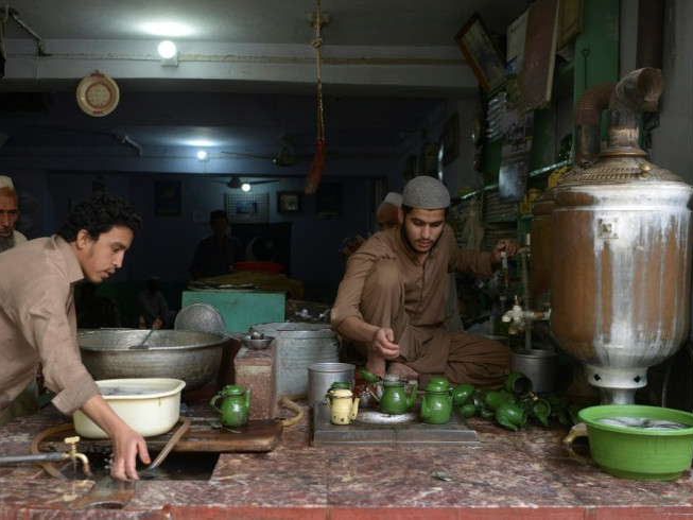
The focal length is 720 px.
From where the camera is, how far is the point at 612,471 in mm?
2650

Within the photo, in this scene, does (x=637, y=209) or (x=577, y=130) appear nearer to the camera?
(x=637, y=209)

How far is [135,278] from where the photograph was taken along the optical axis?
51.8 feet

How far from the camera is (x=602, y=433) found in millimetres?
2651

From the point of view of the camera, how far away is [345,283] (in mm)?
4309

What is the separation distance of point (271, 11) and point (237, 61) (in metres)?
1.06

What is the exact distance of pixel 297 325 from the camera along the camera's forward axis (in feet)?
14.6

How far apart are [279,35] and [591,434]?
5176 mm

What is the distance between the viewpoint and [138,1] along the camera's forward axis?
232 inches

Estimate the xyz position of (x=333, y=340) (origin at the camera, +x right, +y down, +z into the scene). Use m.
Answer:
(-0.07, 0.44, 3.97)

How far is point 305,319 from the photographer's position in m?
6.23

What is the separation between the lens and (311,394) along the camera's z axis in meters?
3.57

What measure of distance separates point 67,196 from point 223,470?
12.8 m

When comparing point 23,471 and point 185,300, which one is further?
point 185,300

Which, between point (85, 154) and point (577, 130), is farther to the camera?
point (85, 154)

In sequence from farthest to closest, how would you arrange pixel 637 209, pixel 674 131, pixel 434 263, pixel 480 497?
pixel 434 263, pixel 674 131, pixel 637 209, pixel 480 497

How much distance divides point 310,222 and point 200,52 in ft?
30.2

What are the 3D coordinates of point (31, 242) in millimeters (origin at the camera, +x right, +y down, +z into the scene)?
(-1196, -66, 2719)

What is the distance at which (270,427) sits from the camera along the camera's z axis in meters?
3.06

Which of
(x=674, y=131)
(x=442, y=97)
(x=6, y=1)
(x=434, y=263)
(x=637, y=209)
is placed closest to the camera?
(x=637, y=209)

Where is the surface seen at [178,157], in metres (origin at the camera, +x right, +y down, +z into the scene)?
(-3.24, -1.98, 13.88)

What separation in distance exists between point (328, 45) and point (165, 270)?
33.0 feet

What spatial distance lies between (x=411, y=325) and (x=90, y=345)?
6.28 feet
